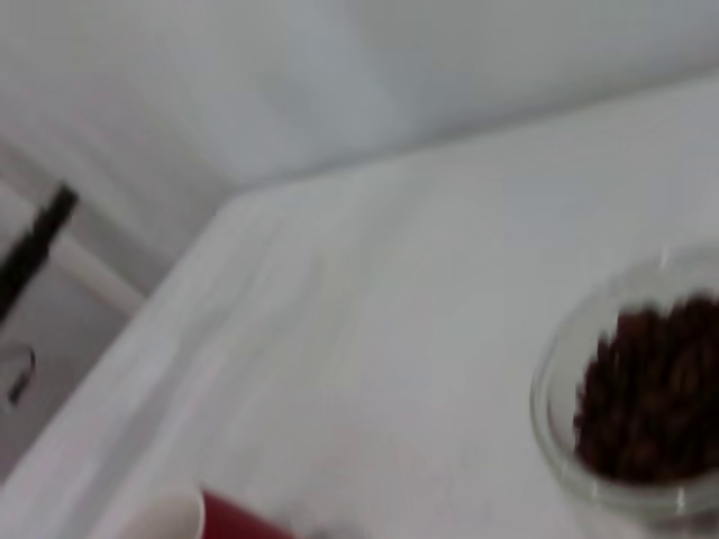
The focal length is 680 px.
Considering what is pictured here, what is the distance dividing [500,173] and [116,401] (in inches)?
17.34

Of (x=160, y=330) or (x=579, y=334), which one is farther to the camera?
(x=160, y=330)

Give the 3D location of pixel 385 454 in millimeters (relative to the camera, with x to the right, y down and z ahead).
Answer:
(10, 96, 357)

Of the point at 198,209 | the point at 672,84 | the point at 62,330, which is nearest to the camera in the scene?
the point at 672,84

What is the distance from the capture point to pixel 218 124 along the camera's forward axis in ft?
2.421

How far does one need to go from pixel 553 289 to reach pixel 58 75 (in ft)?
2.353

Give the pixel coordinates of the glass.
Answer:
(553, 419)

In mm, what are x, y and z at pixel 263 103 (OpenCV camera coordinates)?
(-101, -164, 667)

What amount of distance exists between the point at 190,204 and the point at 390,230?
1.636 feet

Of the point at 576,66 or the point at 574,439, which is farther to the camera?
the point at 576,66

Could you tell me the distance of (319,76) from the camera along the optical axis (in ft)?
1.944

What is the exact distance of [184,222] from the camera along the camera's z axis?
1005 mm

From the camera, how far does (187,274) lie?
0.791 meters

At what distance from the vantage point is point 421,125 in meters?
0.578

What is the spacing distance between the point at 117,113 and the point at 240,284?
32.9cm

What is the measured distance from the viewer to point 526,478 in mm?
290

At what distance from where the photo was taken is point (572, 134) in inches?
17.49

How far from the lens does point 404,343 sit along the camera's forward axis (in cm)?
41.2
